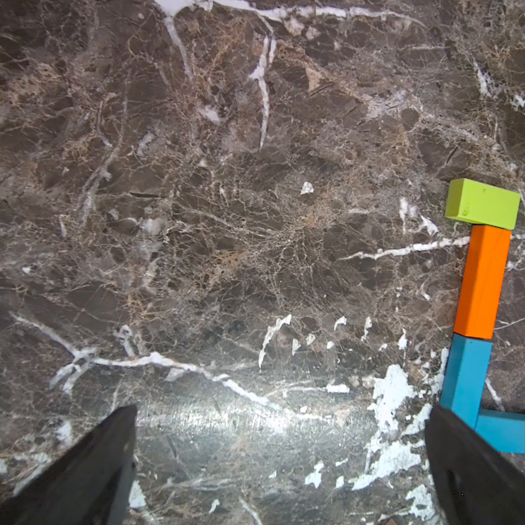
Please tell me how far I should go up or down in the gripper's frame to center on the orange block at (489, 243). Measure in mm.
In the gripper frame, the vertical correction needed to align with the orange block at (489, 243) is 20 mm down.
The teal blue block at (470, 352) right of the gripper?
Yes.
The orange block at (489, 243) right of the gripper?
Yes.
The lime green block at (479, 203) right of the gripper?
Yes.
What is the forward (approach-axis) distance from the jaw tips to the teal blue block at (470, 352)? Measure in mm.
133 mm ahead.
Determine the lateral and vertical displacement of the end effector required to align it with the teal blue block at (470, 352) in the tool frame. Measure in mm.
Move the gripper 161 mm to the right and 100 mm down.
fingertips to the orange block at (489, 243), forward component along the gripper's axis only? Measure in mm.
170 mm more.
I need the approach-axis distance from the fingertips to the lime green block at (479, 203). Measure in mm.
Still 179 mm.
